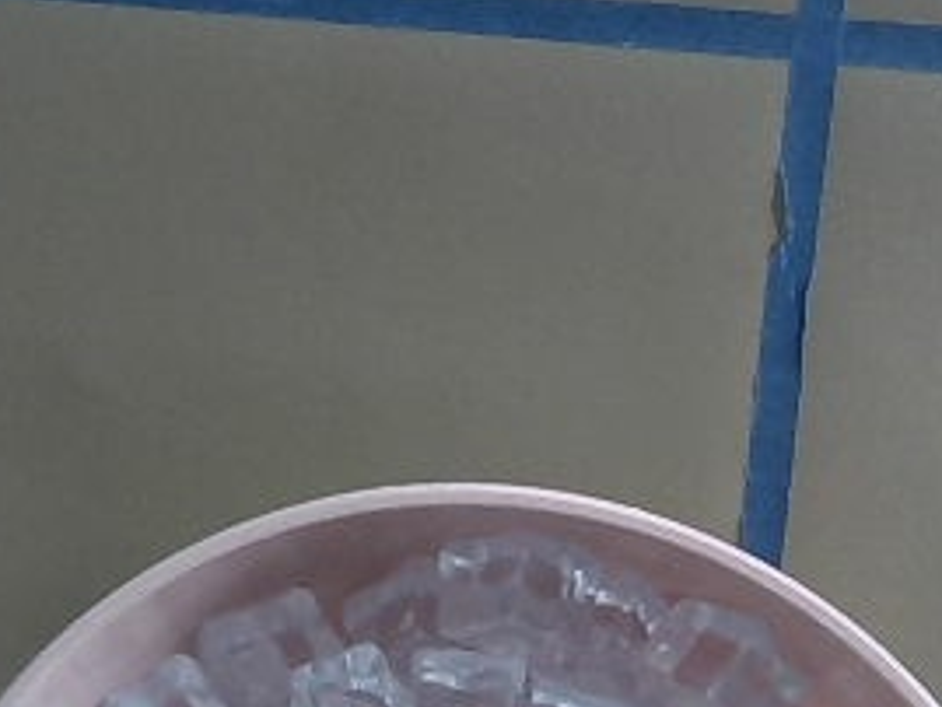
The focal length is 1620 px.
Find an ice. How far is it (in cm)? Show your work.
Location: (250, 649)
Opposite edges: (220, 689), (324, 623)
Apparent size = sqrt((324 - 220)**2 + (689 - 623)**2) = 123 px
Real size ~ 2.4 cm
Depth = focal length * real size / apparent size = 1620 * 2.4 / 123 = 31.6 cm
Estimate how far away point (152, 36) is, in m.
0.364
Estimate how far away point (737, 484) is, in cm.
35.9
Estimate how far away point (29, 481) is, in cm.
37.1
